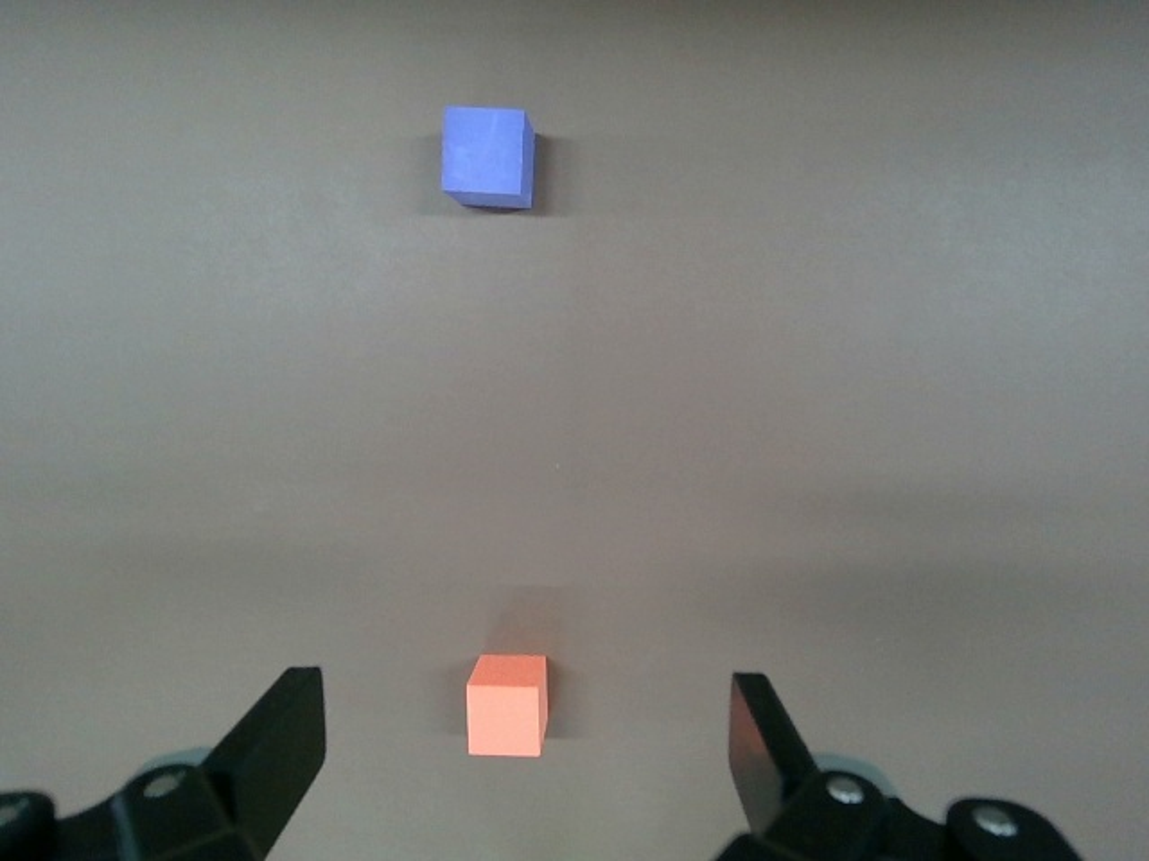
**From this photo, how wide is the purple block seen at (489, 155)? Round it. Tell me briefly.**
That'd be about 7 cm.

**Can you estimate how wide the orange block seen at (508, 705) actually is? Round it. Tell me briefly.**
Looks like 7 cm.

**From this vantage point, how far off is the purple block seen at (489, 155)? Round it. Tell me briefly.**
51 cm.

